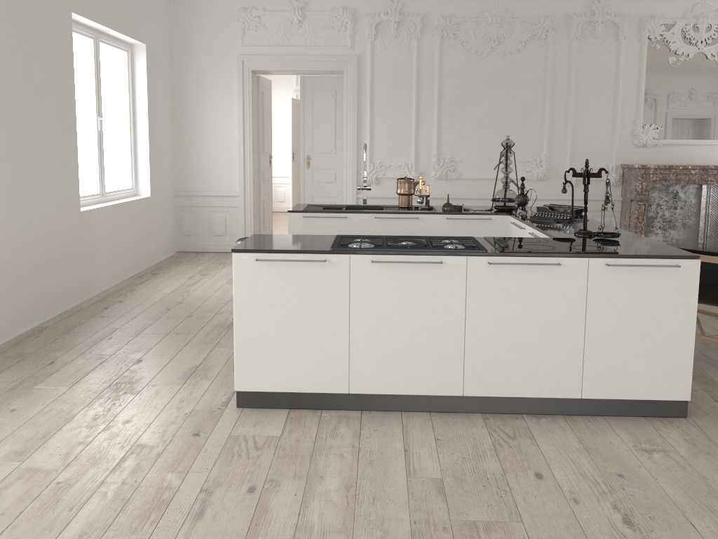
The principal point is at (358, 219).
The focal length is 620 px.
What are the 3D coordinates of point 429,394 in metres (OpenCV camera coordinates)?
(0.38, 0.95, 3.35)

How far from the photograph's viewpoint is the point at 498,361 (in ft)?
10.9

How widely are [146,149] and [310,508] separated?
5757mm

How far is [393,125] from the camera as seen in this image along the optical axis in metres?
8.10

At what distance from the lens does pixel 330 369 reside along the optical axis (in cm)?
336

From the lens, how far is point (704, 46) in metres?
7.86

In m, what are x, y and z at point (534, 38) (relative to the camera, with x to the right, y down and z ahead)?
(2.24, -2.31, 7.92)

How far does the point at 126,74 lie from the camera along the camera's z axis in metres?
7.16

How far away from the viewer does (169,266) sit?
738 cm

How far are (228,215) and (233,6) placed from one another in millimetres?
2705

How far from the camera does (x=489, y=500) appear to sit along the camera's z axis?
8.34 ft

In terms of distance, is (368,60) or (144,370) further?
(368,60)

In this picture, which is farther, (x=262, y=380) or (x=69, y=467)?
(x=262, y=380)

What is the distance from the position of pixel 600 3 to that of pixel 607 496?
6815mm

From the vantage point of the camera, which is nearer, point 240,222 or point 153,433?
point 153,433

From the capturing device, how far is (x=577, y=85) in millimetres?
7970

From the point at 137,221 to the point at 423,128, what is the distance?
3721 millimetres

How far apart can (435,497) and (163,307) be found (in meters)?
3.61

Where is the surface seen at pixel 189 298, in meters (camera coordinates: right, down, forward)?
(-1.60, 0.74, 5.84)

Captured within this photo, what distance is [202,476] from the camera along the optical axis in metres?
2.70

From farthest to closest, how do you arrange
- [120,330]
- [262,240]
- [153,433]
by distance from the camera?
[120,330] → [262,240] → [153,433]

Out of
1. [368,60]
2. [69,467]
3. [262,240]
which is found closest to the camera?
[69,467]

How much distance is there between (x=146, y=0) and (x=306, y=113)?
2502mm
